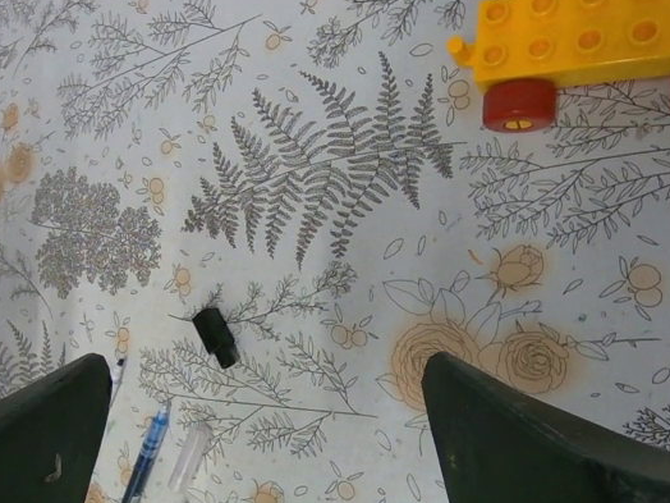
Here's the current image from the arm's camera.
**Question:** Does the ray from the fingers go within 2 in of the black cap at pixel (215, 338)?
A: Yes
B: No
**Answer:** B

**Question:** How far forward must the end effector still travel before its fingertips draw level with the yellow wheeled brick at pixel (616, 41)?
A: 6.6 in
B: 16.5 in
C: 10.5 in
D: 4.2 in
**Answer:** D

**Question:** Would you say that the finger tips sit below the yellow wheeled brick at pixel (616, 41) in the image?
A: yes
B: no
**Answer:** A

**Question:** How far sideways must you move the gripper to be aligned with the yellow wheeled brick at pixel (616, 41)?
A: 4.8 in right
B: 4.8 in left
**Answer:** A

